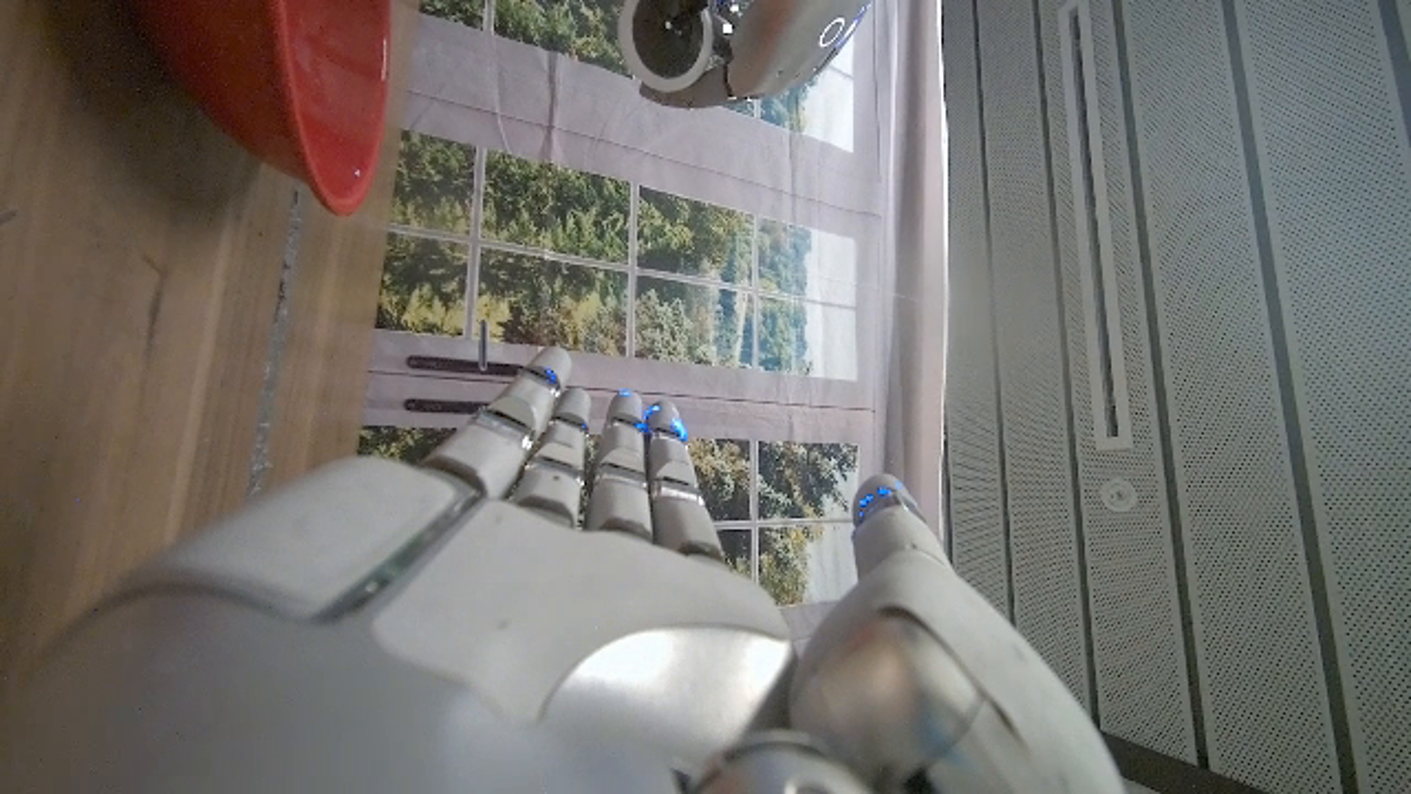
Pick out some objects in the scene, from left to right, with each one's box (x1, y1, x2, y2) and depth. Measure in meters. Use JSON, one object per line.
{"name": "red bowl", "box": [132, 0, 390, 214], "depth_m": 0.240}
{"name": "window print curtain", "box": [377, 0, 946, 602], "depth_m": 0.806}

